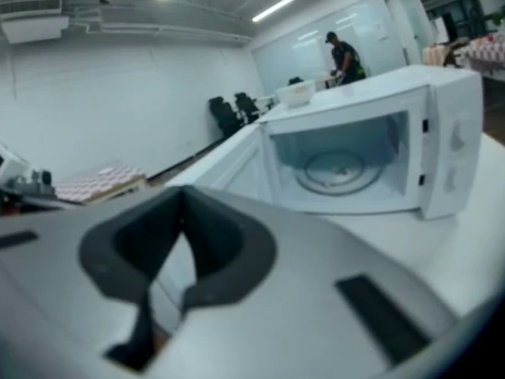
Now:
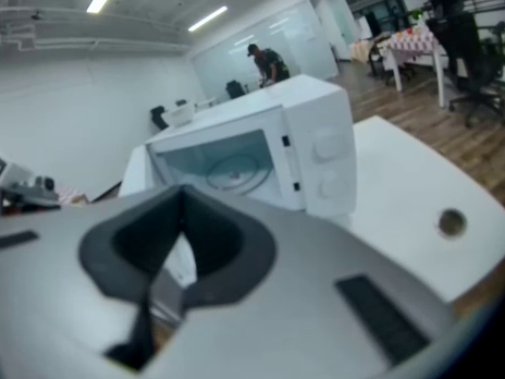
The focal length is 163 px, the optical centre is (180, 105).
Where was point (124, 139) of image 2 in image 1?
[180, 126]
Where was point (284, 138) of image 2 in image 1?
[424, 123]
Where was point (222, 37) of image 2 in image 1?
[287, 30]
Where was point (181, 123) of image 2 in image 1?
[296, 104]
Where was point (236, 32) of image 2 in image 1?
[301, 25]
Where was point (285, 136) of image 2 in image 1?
[426, 120]
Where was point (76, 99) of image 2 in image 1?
[138, 83]
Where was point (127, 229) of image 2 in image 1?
on the gripper
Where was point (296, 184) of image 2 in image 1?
[422, 177]
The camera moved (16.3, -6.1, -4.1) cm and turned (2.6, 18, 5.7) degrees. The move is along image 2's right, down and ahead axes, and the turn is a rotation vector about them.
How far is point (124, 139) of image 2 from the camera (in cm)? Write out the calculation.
In image 1: (180, 126)
Lens distortion: small
Corrected for the turn = (180, 126) rotated by (-2.6, -18, -5.7) degrees = (130, 137)
Shift in x = 130 - 124 = 6 px, too small to triangulate
Depth by eye ≈ 329.5 cm
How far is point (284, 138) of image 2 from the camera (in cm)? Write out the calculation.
In image 1: (424, 123)
Lens distortion: too large to triangulate
Depth by eye ≈ 25.9 cm
